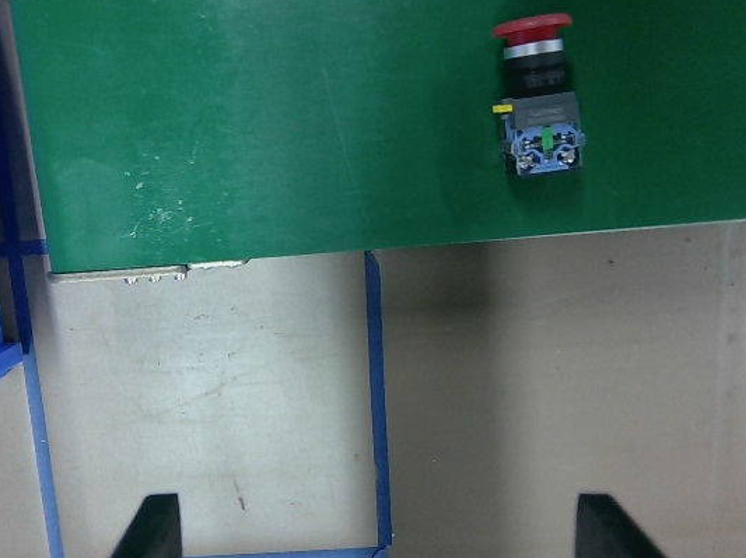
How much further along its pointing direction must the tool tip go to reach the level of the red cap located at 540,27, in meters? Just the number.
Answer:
0.194
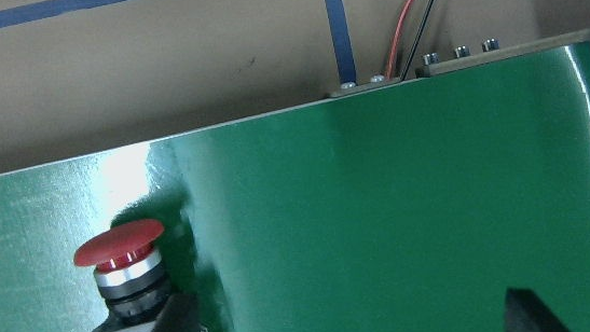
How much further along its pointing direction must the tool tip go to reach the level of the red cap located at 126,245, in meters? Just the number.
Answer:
0.068
